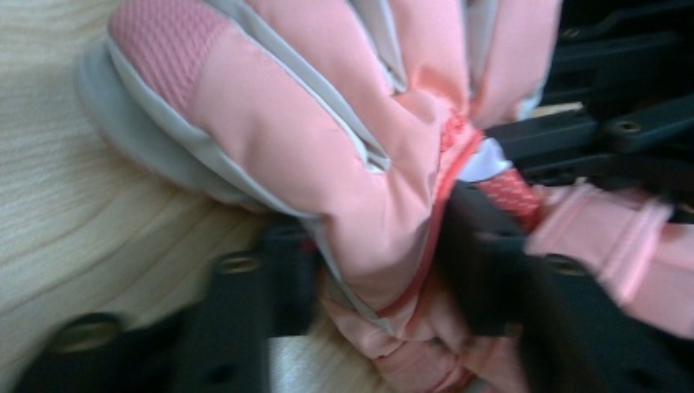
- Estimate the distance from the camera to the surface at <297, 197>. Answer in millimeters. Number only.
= 79
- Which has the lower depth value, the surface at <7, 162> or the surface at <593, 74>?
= surface at <7, 162>
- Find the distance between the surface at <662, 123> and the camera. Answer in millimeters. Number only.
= 81
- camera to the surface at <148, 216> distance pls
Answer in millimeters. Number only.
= 95
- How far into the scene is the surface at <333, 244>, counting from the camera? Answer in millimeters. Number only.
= 83
